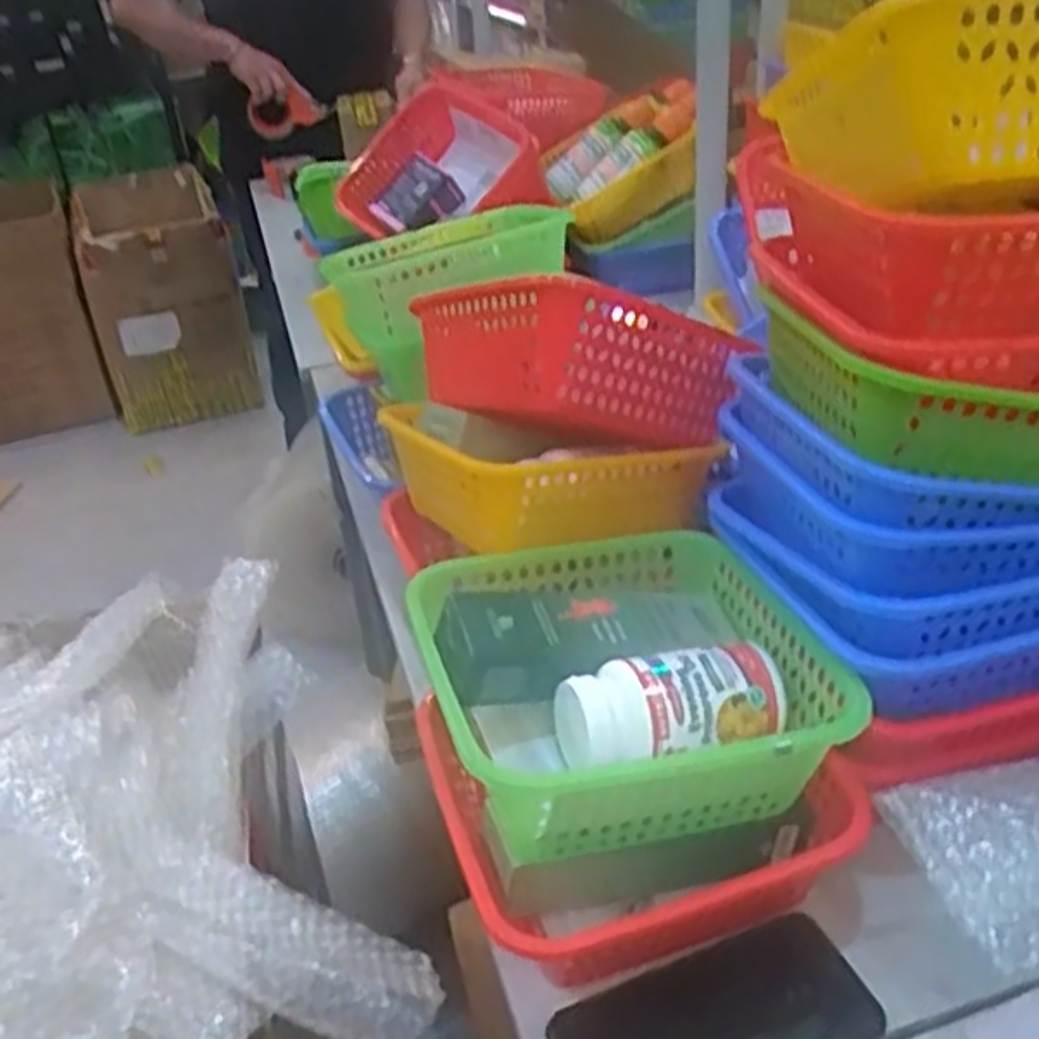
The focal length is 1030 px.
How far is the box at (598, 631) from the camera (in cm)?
63.3
